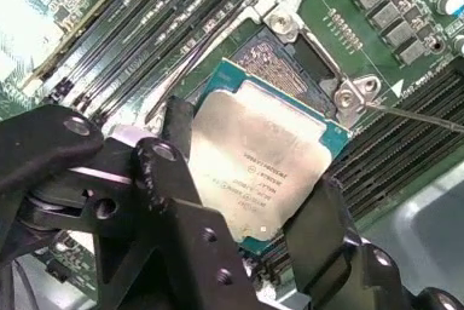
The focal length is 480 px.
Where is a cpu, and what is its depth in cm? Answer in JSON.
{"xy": [260, 171], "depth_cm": 14.3}
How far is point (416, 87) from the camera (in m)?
0.221
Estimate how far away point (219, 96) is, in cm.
13.3
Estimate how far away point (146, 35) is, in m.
0.206
